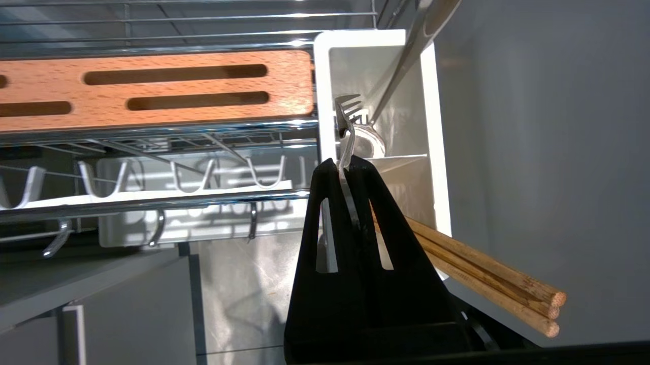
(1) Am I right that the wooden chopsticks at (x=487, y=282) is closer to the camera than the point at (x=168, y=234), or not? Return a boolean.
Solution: true
